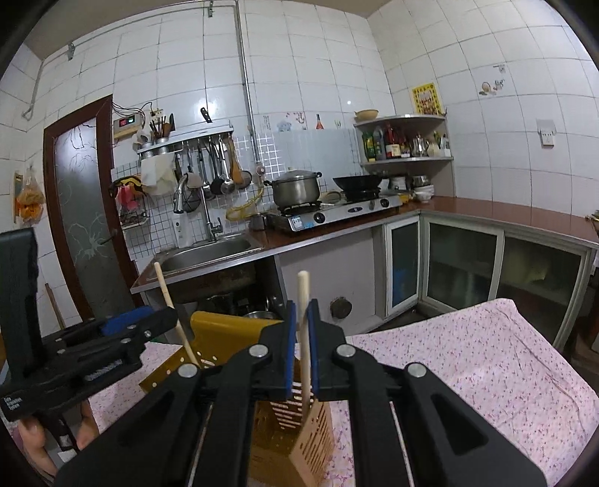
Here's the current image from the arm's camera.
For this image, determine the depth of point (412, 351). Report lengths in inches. 11.4 in
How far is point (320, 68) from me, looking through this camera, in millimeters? 1403 mm
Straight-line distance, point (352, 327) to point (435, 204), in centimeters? 95.0 cm
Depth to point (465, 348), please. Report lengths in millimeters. 254 mm
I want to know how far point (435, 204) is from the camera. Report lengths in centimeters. 130.5 cm
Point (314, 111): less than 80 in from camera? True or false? true
